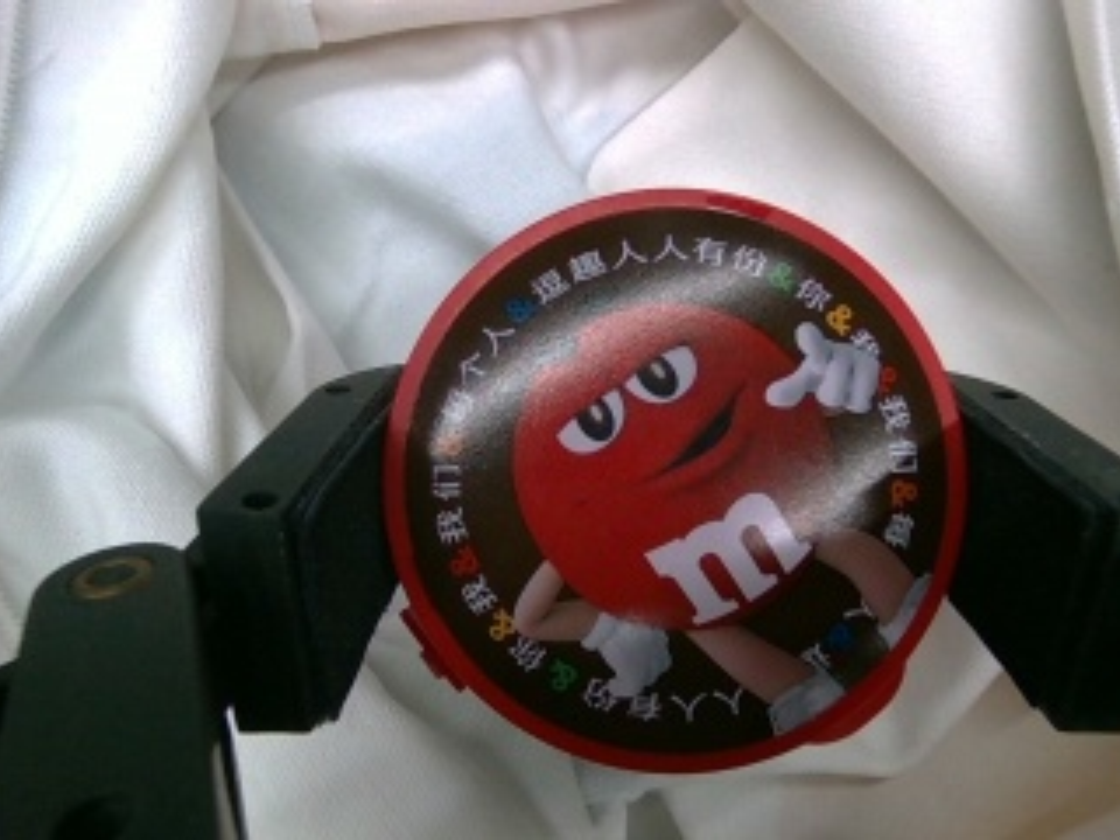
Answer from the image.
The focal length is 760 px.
the round red candy tin at (677, 439) how wide Somewhere near 5.7cm.
How far into the scene is the round red candy tin at (677, 439), counting from the camera? About 7.4cm from the camera.
